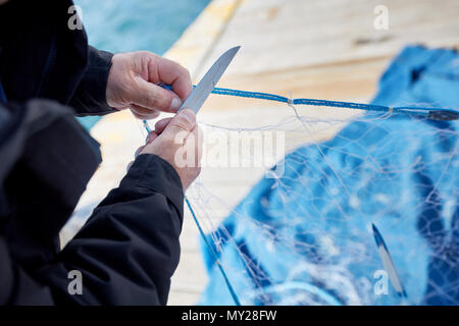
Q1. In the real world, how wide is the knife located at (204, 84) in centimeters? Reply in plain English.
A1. Something like 2.2 cm.

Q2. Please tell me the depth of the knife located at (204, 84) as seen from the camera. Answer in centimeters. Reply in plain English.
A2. I'd estimate 66.0 cm.

